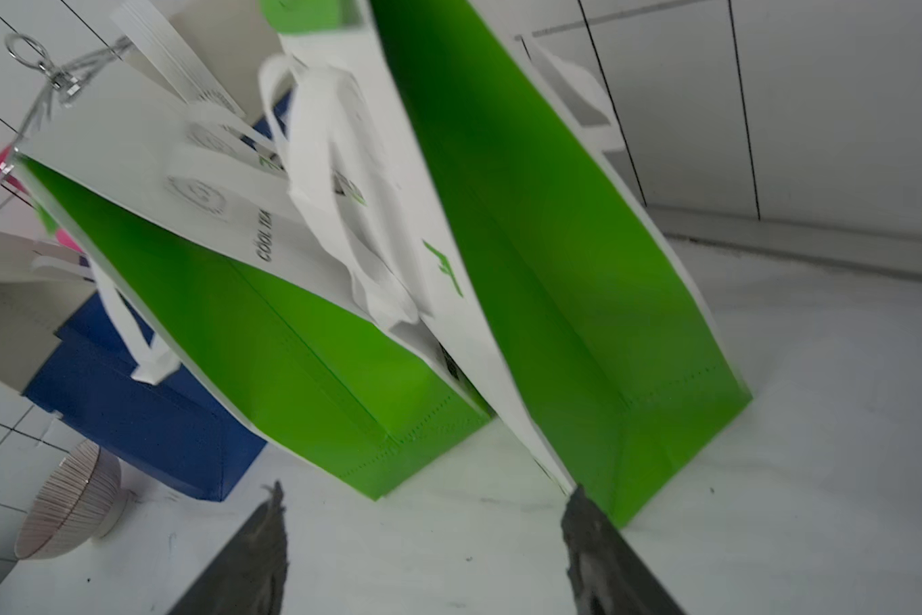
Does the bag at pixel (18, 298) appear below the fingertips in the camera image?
no

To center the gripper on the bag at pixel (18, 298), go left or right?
left

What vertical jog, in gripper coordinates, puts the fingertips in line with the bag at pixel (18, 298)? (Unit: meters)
0.065 down

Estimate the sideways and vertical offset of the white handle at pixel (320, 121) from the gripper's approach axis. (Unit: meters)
0.030 left, then 0.066 up

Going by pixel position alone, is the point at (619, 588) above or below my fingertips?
below

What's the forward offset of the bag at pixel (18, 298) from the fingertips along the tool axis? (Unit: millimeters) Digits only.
198

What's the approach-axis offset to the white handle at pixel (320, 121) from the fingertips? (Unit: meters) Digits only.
0.065

